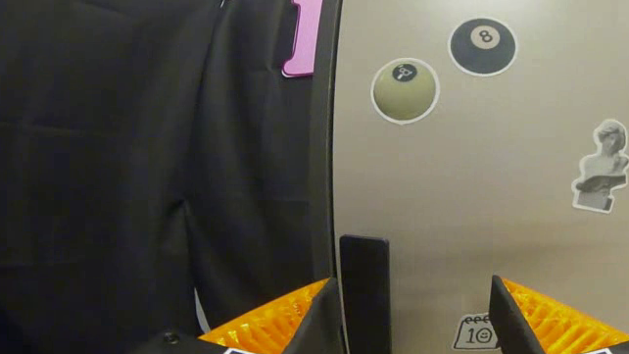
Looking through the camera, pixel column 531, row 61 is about 15.0 cm away.
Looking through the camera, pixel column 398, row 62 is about 19.8 cm away.
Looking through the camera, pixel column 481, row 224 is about 17.0 cm away.
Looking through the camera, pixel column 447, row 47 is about 18.0 cm away.
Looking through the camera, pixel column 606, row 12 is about 11.5 cm away.
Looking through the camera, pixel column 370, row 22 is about 20.9 cm away.
